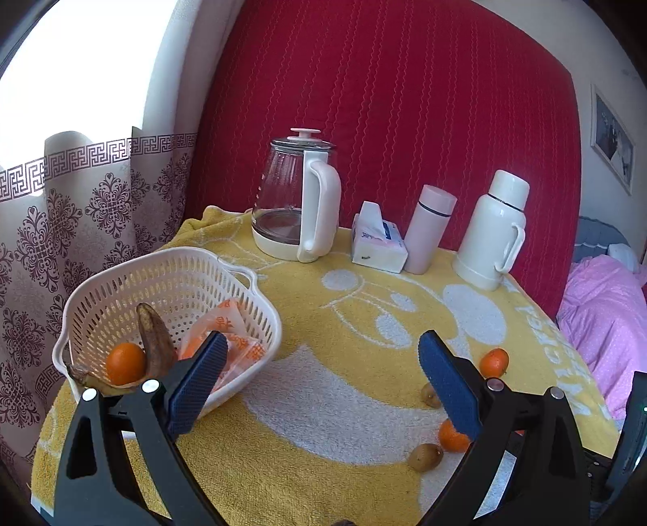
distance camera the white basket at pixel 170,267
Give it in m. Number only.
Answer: 0.227
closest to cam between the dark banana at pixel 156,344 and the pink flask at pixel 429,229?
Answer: dark banana
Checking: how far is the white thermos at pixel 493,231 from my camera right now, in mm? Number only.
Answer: 403
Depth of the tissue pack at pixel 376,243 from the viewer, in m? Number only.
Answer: 0.416
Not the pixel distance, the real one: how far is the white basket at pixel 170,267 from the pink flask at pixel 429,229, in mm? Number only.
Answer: 395
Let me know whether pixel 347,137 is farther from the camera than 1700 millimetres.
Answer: no
